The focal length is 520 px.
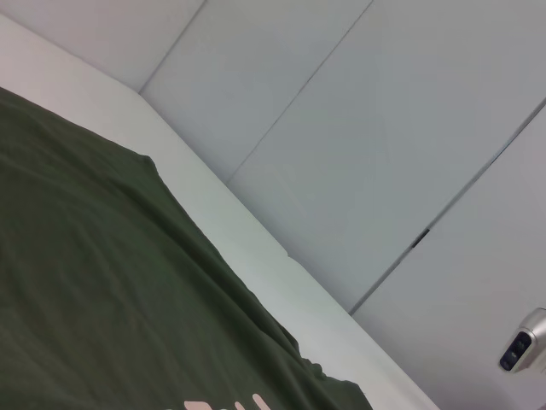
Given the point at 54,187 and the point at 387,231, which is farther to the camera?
the point at 387,231

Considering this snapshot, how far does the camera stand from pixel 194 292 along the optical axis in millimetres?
510

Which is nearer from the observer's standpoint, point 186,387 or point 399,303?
point 186,387

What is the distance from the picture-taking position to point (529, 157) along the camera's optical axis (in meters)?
0.82

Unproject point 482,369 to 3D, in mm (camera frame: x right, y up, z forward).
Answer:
(330, -247, 805)

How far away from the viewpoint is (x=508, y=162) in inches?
32.88

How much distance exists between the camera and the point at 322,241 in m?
0.96

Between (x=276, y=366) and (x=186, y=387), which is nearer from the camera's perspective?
(x=186, y=387)

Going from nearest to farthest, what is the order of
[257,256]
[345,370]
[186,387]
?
[186,387] < [345,370] < [257,256]

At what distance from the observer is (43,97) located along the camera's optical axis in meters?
0.71

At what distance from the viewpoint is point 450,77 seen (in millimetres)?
898

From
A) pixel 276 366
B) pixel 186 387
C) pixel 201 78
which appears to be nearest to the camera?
pixel 186 387

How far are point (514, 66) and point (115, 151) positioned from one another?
25.32 inches

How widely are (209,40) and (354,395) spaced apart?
2.771ft

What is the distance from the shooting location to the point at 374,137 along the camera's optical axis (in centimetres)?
94.4

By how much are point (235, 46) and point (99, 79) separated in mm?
290

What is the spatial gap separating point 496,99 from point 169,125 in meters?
0.67

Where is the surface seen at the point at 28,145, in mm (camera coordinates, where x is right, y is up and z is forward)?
(-240, 63, 528)

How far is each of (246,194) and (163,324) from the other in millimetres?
646

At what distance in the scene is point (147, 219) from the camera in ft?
1.91

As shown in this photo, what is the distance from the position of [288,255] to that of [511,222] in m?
0.37

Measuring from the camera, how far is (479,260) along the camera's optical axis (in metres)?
0.83

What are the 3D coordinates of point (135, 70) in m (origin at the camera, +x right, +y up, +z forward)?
(-0.293, 0.307, 1.163)
